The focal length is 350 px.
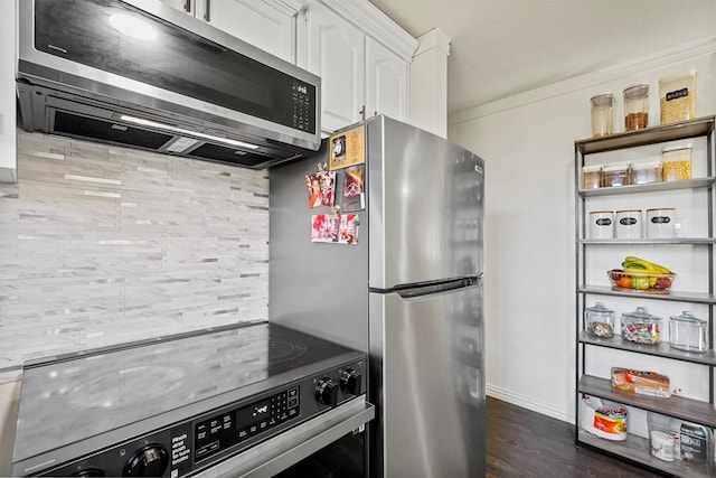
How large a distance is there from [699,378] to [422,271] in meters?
2.08

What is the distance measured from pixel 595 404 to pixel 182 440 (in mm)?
2505

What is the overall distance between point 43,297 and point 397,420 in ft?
3.66

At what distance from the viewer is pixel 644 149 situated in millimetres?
2211

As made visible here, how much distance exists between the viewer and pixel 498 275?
285cm

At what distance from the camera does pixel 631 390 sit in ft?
6.84

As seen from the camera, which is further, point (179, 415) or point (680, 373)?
point (680, 373)

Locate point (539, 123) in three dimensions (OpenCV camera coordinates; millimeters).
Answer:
(1387, -879, 2633)

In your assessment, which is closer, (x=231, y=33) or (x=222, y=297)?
(x=231, y=33)

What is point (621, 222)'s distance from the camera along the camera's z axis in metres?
2.14

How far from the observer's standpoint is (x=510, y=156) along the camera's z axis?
9.16 ft

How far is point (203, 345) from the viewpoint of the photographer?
3.77 ft

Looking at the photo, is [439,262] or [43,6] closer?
[43,6]

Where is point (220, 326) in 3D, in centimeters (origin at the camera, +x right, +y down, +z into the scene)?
(-55, 35, 138)

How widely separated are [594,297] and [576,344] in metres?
0.41

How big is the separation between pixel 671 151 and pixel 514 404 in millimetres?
2039

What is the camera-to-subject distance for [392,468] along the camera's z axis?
104 centimetres

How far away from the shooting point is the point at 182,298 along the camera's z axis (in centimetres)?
128

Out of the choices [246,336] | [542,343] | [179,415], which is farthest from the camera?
[542,343]

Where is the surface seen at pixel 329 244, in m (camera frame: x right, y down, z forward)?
(-0.10, 0.02, 1.22)

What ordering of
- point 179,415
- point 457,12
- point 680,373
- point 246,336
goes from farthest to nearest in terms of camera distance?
1. point 680,373
2. point 457,12
3. point 246,336
4. point 179,415

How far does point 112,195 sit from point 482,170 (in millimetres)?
1470

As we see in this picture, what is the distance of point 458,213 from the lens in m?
1.37
